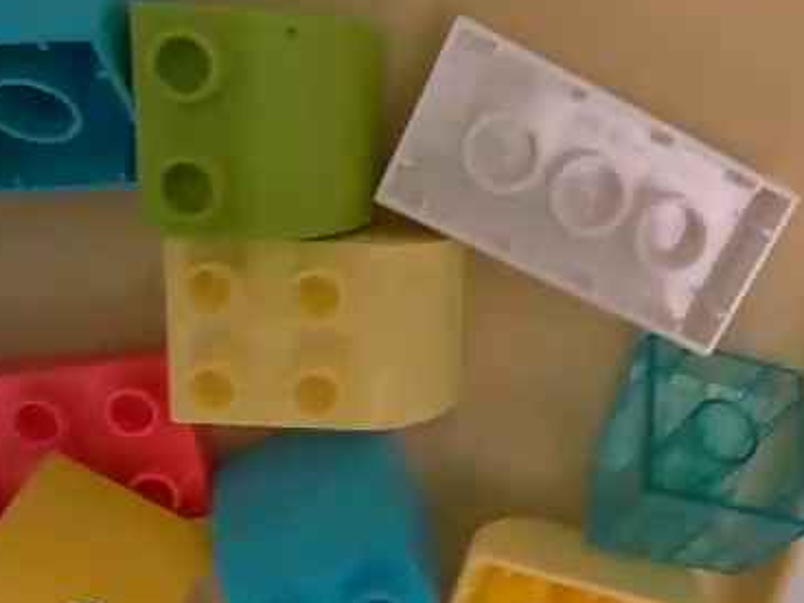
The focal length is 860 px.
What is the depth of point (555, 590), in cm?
15.7
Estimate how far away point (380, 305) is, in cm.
13.8
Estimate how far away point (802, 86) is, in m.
0.152
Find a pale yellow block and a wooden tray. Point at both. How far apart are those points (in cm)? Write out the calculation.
Pale yellow block: at (331, 332), depth ≈ 13.7 cm
Wooden tray: at (737, 12), depth ≈ 14.7 cm
Difference in the image plane ≈ 8.7 cm
Depth difference = 14.7 - 13.7 = 1.0 cm
Straight-line distance = √(difference in the image plane² + depth difference²) = √(8.7² + 1.0²) = 8.8 cm
